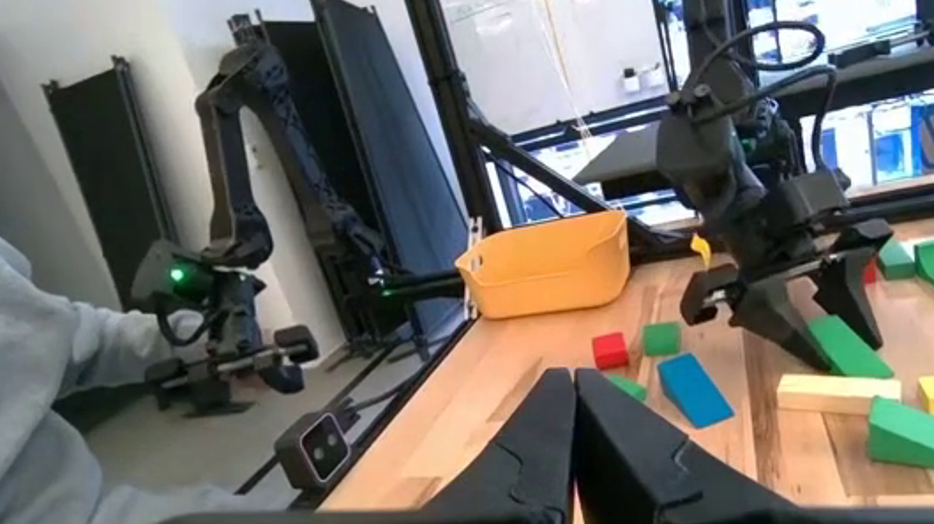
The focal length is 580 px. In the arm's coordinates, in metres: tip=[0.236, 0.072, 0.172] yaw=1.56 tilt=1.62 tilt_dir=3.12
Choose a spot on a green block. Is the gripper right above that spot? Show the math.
Green block: pixel (918, 440)
Where the gripper would land: below the picture
Error right in the picture ≈ 0.168 m
Error up in the picture ≈ 0.177 m
Picture right, in the arm's axes = (cos(yaw), sin(yaw)) = (cos(1.56), sin(1.56)) = (0.011, 1.000)
Picture up, in the arm's axes = (-sin(yaw), cos(yaw)) = (-1.000, 0.011)
Move = error right * picture right + error up * picture up = 0.168 * (0.011, 1.000) + 0.177 * (-1.000, 0.011) = (-0.175, 0.170) m
Goal = tip + move = (0.236, 0.072) + (-0.175, 0.170) = (0.061, 0.242) m
Length of the move = sqrt((-0.175)^2 + 0.170^2) = 0.244 m
Lined up (within 0.02 m)? 0.244 >= 0.02, so no
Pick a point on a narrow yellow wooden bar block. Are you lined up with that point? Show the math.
Narrow yellow wooden bar block: pixel (813, 392)
Where the gripper would land: below the picture
Error right in the picture ≈ 0.143 m
Error up in the picture ≈ 0.248 m
Picture right, in the arm's axes = (cos(yaw), sin(yaw)) = (cos(1.56), sin(1.56)) = (0.011, 1.000)
Picture up, in the arm's axes = (-sin(yaw), cos(yaw)) = (-1.000, 0.011)
Move = error right * picture right + error up * picture up = 0.143 * (0.011, 1.000) + 0.248 * (-1.000, 0.011) = (-0.246, 0.146) m
Goal = tip + move = (0.236, 0.072) + (-0.246, 0.146) = (-0.010, 0.218) m
Length of the move = sqrt((-0.246)^2 + 0.146^2) = 0.286 m
Lined up (within 0.02 m)? 0.286 >= 0.02, so no
